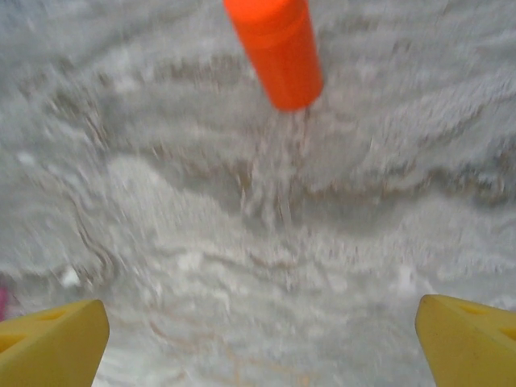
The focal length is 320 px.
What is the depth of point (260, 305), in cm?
24.3
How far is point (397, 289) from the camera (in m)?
0.22
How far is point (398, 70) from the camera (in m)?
0.27
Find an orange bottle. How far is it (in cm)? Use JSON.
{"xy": [272, 28], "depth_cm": 19.6}
